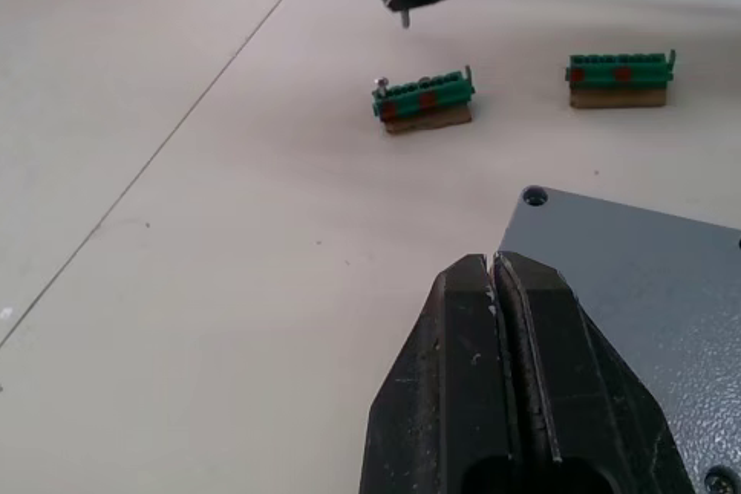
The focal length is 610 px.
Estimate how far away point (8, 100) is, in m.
0.33
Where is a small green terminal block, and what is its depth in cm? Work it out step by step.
Pixel: (603, 81)
Edge pixels: (570, 83), (672, 78)
Apparent size = √((672 - 570)² + (83 - 78)²) = 102 px
Actual size ≈ 4.6 cm
Depth = focal length · actual size / apparent size = 610 · 4.6 / 102 = 27.5 cm
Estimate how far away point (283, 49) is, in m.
0.33
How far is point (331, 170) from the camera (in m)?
0.27
